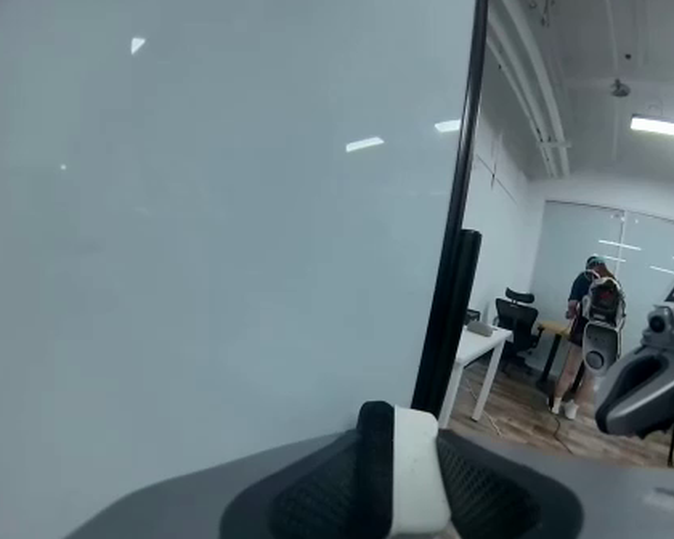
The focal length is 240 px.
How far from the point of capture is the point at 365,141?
0.371 ft

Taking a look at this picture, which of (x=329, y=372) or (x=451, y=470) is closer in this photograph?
(x=451, y=470)

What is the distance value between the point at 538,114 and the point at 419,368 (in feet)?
9.230

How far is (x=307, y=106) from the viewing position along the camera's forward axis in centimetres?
9.3

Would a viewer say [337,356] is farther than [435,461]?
Yes

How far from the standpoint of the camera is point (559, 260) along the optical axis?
2343 millimetres

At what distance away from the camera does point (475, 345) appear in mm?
1078

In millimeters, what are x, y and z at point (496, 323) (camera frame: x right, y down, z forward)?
(1933, 614, 2484)

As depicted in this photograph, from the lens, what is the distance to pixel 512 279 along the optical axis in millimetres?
2621

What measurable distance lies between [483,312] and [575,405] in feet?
4.488

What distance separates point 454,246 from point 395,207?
7.3cm

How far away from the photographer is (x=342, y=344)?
4.87 inches

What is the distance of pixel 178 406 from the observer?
7.7 cm

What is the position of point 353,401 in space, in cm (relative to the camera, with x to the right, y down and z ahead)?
(0.8, 8.1, 13.5)

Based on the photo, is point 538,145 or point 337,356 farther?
point 538,145

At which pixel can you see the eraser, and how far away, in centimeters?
(411, 469), 7.4 centimeters

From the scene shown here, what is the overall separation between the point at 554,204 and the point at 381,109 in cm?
380.8

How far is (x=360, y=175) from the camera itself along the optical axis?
115mm
